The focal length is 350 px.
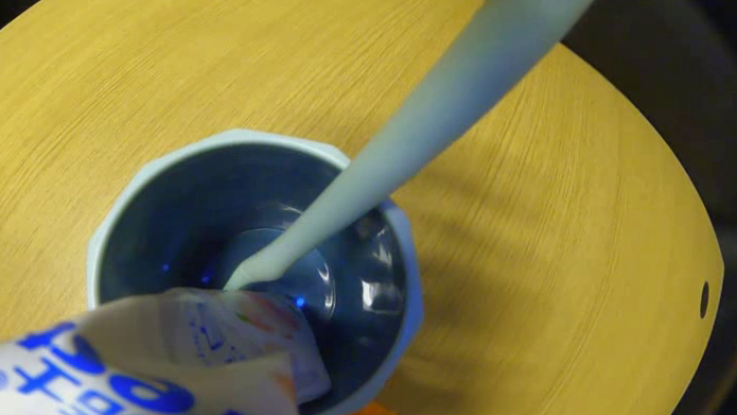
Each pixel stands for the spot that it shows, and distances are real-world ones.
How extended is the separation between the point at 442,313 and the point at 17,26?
22.62 inches

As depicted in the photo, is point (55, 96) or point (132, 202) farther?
point (55, 96)

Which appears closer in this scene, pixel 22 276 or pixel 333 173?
pixel 333 173

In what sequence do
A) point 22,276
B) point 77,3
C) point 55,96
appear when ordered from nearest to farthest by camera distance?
point 22,276 → point 55,96 → point 77,3

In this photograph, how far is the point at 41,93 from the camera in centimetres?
17.6

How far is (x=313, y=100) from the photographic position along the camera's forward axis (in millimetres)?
230

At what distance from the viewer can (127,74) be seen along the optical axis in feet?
0.662

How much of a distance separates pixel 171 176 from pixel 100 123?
0.190m

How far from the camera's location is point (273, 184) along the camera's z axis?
0.098m

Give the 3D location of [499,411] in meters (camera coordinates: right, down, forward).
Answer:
(0.109, 0.156, 0.191)

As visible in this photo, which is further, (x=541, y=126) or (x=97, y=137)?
(x=541, y=126)

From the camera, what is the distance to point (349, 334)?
3.96 inches

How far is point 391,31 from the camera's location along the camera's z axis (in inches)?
10.88

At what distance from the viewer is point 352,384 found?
72 millimetres

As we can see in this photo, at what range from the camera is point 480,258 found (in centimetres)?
22.4

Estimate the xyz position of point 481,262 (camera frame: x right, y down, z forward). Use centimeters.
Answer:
(8.0, 4.0, 22.3)

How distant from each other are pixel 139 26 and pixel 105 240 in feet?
0.959

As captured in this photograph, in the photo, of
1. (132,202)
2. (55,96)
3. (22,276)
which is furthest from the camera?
(55,96)

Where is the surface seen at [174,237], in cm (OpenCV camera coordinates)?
(-6.0, 1.0, 9.4)

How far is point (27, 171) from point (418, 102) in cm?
27.6

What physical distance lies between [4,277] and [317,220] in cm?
24.7

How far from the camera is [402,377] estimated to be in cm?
18.4
